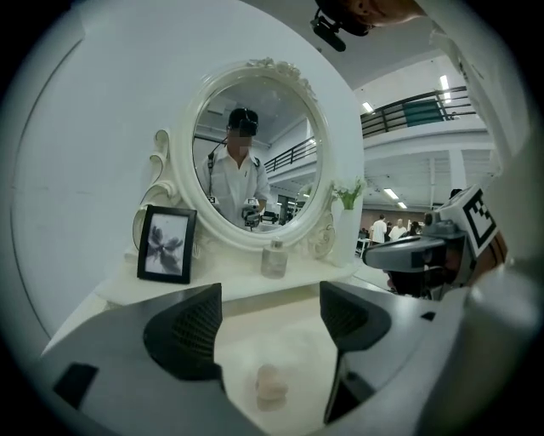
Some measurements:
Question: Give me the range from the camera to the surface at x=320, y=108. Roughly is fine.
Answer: About 0.42m.

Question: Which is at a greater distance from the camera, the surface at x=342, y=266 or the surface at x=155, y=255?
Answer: The surface at x=342, y=266.

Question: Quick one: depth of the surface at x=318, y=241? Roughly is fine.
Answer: About 0.47m.

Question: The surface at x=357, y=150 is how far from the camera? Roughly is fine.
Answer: About 0.64m.

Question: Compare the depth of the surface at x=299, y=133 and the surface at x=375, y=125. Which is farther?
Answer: The surface at x=299, y=133.

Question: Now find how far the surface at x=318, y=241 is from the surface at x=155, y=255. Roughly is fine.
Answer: About 0.49m.

